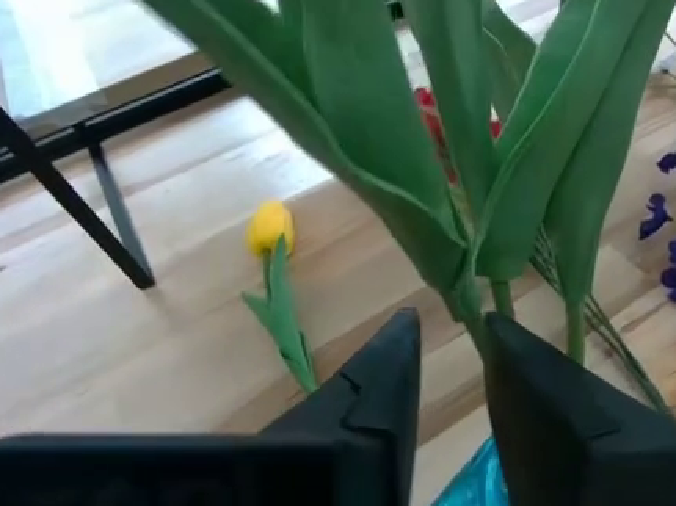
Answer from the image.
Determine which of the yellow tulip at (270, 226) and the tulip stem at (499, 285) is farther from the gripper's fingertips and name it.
yellow tulip
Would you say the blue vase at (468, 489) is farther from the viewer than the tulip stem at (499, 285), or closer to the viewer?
farther
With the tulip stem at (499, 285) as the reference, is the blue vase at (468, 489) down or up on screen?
down
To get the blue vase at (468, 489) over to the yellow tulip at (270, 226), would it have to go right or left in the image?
left
